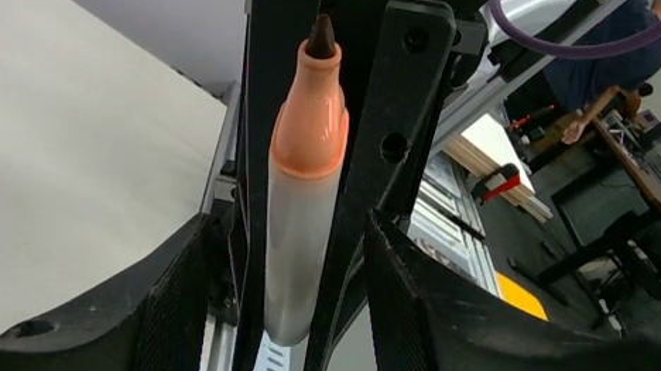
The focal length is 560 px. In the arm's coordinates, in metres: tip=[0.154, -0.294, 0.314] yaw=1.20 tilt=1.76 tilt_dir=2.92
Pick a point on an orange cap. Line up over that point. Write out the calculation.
Orange cap: pixel (318, 131)
Spot straight below the gripper: (269, 238)
Gap right in the image: about -0.018 m, after correcting for the viewing angle (in raw pixels, the point is right of the landing spot)
Gap up in the image: about -0.014 m, after correcting for the viewing angle (in raw pixels, the point is above the landing spot)
Image right, in the arm's axes = (cos(yaw), sin(yaw)) = (cos(1.20), sin(1.20)) = (0.362, 0.932)
Image up, in the arm's axes = (-sin(yaw), cos(yaw)) = (-0.932, 0.362)
Move = gap right * image right + gap up * image up = -0.018 * (0.362, 0.932) + (-0.014) * (-0.932, 0.362) = (0.007, -0.022) m
New position = tip + move = (0.154, -0.294) + (0.007, -0.022) = (0.161, -0.316) m
Distance to move = sqrt(0.007^2 + (-0.022)^2) = 0.023 m
Lined up already (within 0.02 m)? 0.023 >= 0.02, so no
